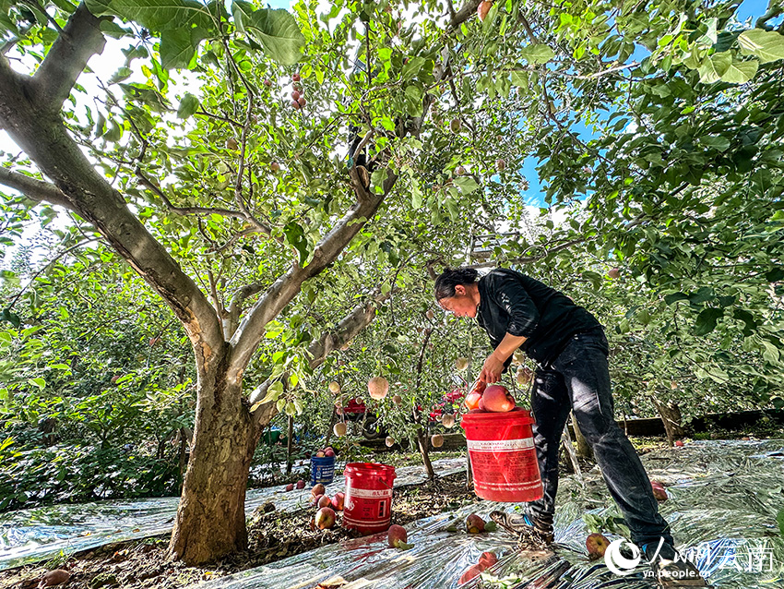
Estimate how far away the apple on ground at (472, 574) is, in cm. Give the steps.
Edges: (457, 584), (482, 566)
True size: about 15.6 cm
Size in the image = sqrt((482 - 457)^2 + (584 - 566)^2) = 31 px
Focal length: about 330 px
Distance = focal length * true size / size in the image = 330 * 15.6 / 31 = 166.1 cm
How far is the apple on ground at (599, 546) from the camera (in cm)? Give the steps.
Edges: (595, 532), (595, 560)
True size: about 13.6 cm
Size in the image = 560 - 532 = 28 px
Distance = focal length * true size / size in the image = 330 * 13.6 / 28 = 160.3 cm
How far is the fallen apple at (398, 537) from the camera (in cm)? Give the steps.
Edges: (396, 524), (396, 547)
True size: about 16.0 cm
Size in the image = 547 - 524 = 23 px
Distance = focal length * true size / size in the image = 330 * 16.0 / 23 = 229.6 cm
